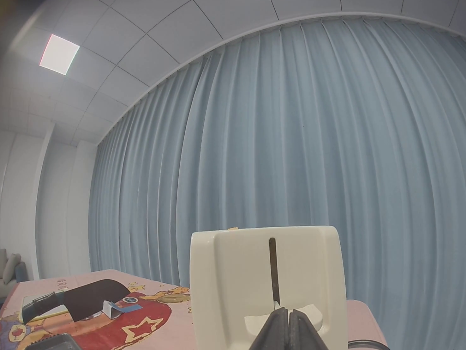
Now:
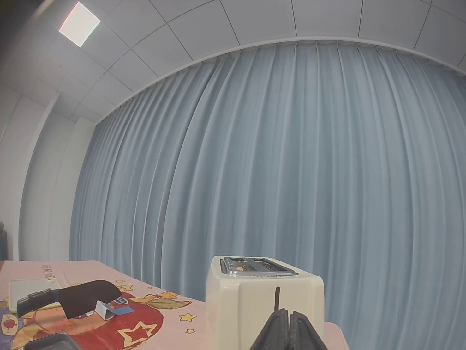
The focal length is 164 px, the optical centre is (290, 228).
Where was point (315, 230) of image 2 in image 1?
[328, 207]
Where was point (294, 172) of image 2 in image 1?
[297, 152]
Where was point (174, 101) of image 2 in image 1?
[168, 106]
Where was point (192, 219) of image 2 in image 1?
[202, 216]
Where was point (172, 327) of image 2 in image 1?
[179, 320]
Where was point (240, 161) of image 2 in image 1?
[242, 150]
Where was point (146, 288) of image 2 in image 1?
[158, 286]
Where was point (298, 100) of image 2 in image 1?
[291, 80]
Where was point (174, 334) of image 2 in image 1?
[180, 327]
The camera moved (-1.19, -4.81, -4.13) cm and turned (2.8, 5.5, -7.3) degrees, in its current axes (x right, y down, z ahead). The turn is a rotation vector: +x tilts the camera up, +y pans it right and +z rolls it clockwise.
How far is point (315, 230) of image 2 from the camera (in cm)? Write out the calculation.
In image 1: (328, 207)
Lens distortion: small
Corrected for the turn = (328, 207) rotated by (-2.8, -5.5, 7.3) degrees = (313, 219)
Disparity in y = 219 − 230 = -11 px
Pixels from centre = 219 − 228 = -9 px
Depth = (focal length × move down − pixels from centre × move ahead) ÷ disparity = (164 × (-4.81) − (-9) × (-4.13)) ÷ (-11) = (-788.84 − 37.17) ÷ (-11) = -826.01 ÷ (-11) = 75.1 cm
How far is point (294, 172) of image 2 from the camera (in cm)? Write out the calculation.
In image 1: (297, 152)
Lens distortion: too large to triangulate
Depth ≈ 85.3 cm
